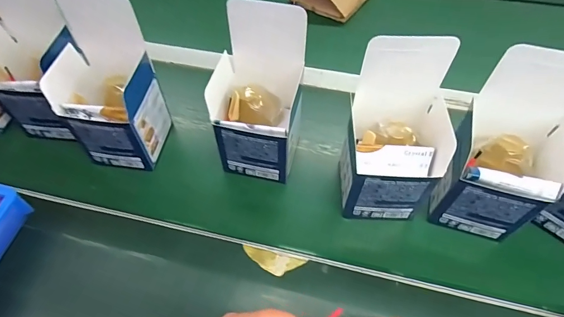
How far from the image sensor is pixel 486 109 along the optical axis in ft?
1.169

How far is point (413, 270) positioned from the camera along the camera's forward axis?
0.466 m

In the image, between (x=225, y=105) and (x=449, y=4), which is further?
(x=449, y=4)

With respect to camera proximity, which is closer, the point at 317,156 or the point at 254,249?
the point at 254,249

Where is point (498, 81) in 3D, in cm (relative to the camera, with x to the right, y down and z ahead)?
(19.8, -7.1, 33.3)

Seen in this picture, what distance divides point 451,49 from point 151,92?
0.320 meters

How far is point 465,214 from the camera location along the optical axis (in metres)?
0.376

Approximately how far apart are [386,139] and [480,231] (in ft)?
0.486

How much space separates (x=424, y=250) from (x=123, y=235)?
387 mm

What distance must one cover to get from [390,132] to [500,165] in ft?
0.365

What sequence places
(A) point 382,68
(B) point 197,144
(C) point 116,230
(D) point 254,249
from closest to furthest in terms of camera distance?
(A) point 382,68
(D) point 254,249
(C) point 116,230
(B) point 197,144

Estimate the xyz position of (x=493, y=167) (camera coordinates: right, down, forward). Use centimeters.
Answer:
(21.3, 0.9, 36.4)

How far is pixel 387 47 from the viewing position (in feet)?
1.055

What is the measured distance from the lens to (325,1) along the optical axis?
2.071 ft

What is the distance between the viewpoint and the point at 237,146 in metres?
0.398

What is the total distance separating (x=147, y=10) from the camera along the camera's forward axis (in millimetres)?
724

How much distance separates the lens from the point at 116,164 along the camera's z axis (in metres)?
0.447

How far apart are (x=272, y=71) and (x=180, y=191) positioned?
0.278m

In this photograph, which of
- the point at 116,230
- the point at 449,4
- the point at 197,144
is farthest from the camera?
the point at 449,4

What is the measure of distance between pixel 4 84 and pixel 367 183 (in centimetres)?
41.9

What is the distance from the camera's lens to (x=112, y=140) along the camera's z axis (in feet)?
1.322

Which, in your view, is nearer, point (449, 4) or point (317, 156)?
point (317, 156)

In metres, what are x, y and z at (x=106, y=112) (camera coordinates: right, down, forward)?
(-0.189, -0.049, 0.384)
